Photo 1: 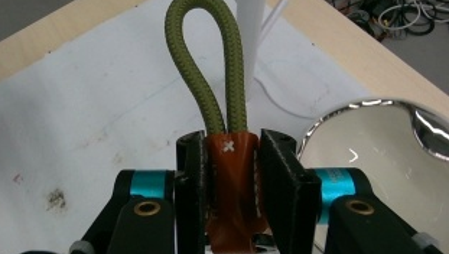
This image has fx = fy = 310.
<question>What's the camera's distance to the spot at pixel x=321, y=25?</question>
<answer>42.8 cm</answer>
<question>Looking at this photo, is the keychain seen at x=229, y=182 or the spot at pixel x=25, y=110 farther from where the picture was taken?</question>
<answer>the spot at pixel x=25, y=110</answer>
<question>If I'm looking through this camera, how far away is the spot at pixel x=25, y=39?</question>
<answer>41.6 cm</answer>
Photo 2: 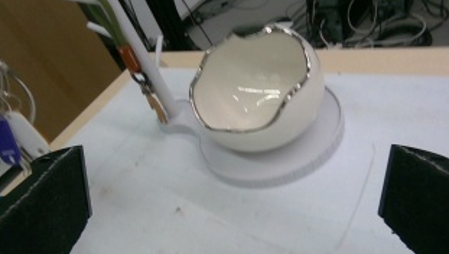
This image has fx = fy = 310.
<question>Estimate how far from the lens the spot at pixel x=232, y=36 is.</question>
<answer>34.3 cm</answer>
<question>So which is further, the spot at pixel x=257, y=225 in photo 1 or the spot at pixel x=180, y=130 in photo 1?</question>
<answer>the spot at pixel x=180, y=130 in photo 1</answer>
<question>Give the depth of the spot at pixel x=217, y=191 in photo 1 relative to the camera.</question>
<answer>10.1 cm</answer>
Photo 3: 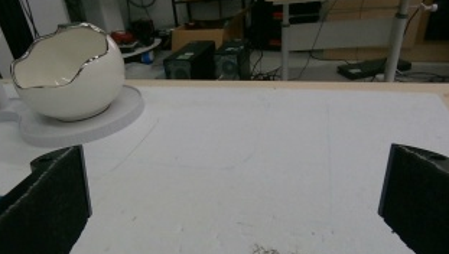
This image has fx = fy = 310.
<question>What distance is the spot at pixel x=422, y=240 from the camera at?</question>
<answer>8.1 cm</answer>
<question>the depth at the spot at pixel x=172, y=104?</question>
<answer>43.8 cm</answer>
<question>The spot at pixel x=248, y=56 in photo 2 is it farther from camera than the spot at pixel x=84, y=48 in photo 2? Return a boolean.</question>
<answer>false</answer>
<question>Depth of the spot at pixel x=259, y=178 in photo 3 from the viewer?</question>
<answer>28.1 cm</answer>
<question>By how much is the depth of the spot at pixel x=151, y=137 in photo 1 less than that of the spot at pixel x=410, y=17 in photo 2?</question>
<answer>118.7 cm</answer>
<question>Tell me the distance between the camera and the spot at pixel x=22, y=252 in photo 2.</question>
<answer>5.8 cm</answer>
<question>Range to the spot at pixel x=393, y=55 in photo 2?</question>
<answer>43.4 cm</answer>
